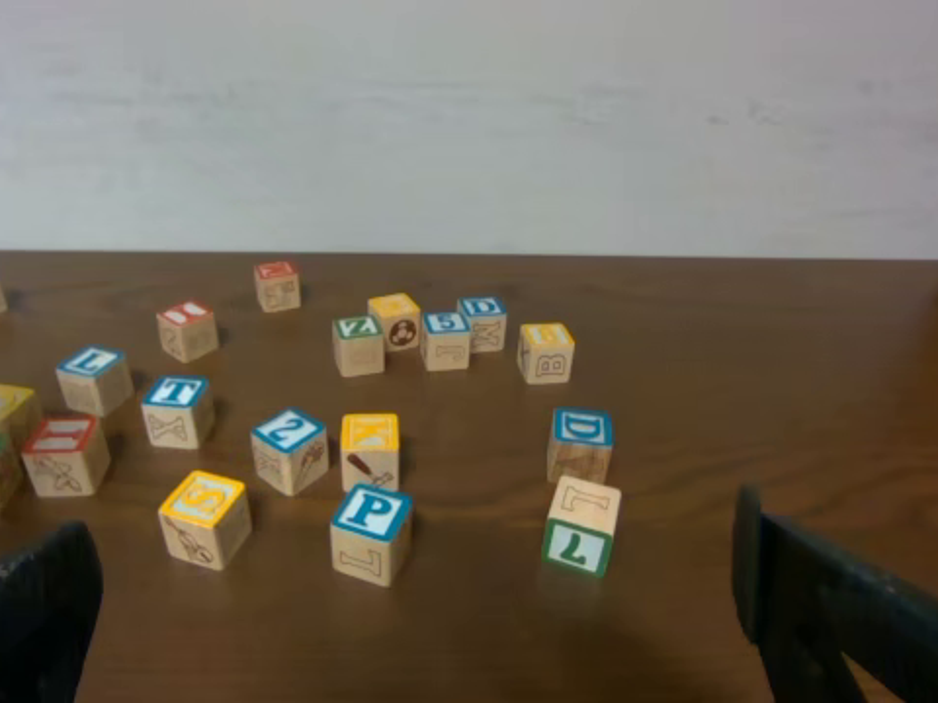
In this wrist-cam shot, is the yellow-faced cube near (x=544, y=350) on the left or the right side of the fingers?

Right, that's it.

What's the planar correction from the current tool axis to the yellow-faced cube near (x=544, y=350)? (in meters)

Move 0.088 meters to the right and 0.107 meters down.

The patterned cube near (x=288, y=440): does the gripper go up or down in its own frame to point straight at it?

In the gripper's frame, pointing straight at the patterned cube near (x=288, y=440) requires the gripper to move down.

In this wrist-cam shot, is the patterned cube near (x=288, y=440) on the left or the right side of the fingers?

Left, that's it.

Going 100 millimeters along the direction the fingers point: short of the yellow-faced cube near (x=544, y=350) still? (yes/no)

Yes.

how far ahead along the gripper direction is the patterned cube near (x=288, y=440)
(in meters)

Estimated 0.211 meters.

